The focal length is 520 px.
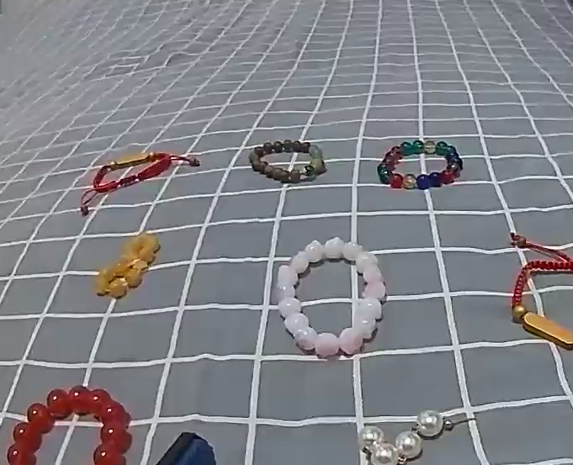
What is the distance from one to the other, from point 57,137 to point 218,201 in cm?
29.5

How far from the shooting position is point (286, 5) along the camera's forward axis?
87.4 centimetres

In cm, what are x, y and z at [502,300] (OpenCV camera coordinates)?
(11.4, 3.5, 25.5)

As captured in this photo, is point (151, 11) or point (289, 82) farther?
point (151, 11)

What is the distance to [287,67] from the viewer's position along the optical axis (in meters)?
0.62

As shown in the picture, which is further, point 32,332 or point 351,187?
point 351,187

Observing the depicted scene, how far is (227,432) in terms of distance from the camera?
21.9 centimetres

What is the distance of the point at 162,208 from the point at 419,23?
537 millimetres

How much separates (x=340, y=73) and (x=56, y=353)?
431 mm

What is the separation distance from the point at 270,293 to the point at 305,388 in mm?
68

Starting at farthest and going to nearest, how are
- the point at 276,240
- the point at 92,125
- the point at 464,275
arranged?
1. the point at 92,125
2. the point at 276,240
3. the point at 464,275

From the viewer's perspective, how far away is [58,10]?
43.40 inches

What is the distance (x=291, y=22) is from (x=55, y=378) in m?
0.68

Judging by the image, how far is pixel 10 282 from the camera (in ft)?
1.10

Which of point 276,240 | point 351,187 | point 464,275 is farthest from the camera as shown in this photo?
point 351,187

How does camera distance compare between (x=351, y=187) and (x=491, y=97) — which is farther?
(x=491, y=97)

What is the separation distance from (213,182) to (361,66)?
29.2 cm

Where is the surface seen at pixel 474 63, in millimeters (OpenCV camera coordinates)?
(211, -207, 568)

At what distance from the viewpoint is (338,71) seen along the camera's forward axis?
0.58 metres

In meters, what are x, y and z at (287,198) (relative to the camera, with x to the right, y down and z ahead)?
(0.000, -0.023, 0.357)

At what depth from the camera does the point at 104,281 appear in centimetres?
31.4

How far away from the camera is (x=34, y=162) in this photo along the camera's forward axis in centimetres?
50.0

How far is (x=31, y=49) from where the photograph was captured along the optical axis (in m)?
0.96
